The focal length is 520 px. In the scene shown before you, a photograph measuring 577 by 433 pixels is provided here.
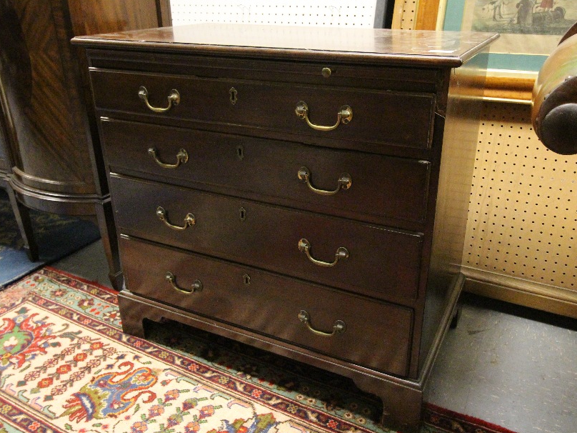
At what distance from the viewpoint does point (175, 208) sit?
1.49m

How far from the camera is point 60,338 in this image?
1.76m

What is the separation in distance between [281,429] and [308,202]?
627mm

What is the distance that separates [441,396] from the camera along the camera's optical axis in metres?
1.51

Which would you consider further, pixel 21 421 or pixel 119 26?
pixel 119 26

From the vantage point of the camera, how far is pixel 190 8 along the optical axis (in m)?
2.06

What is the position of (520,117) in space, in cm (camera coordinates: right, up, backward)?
(76, 32, -167)

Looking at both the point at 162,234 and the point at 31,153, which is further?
the point at 31,153

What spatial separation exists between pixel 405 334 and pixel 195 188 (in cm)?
68

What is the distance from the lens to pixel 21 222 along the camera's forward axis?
220 centimetres

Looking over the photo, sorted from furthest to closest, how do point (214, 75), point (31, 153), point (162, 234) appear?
point (31, 153) > point (162, 234) > point (214, 75)

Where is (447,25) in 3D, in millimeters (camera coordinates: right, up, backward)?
(515, 619, -1659)

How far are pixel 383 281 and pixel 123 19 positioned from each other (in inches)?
51.1

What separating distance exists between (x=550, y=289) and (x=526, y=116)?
2.04 ft

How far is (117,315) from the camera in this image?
189 cm

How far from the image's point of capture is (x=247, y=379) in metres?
1.57

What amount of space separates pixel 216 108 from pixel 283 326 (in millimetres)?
628

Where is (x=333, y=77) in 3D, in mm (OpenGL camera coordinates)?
(99, 301, -1116)

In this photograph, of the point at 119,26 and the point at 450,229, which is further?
the point at 119,26

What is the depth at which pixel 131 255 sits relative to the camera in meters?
1.65

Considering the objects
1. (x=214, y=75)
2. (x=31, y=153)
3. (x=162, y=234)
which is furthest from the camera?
(x=31, y=153)

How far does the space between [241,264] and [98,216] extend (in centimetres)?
76

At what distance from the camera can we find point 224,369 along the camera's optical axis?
1614mm
